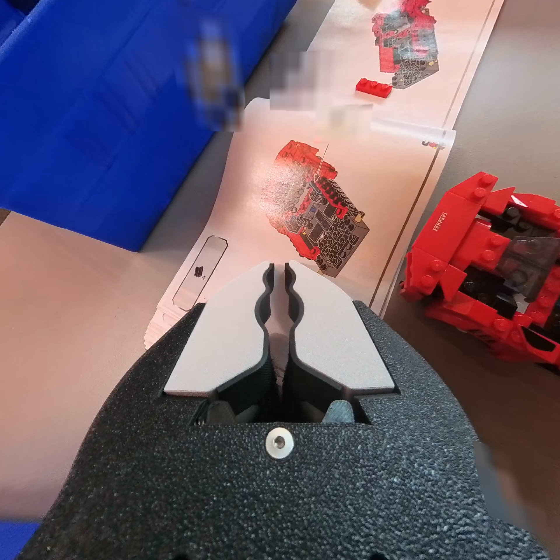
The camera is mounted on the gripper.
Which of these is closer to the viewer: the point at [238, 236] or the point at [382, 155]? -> the point at [382, 155]
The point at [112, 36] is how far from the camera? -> 105 mm
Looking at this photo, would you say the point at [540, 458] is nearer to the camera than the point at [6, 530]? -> yes
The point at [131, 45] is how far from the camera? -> 113 mm
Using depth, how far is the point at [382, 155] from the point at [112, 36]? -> 140 mm
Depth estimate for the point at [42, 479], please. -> 142 mm
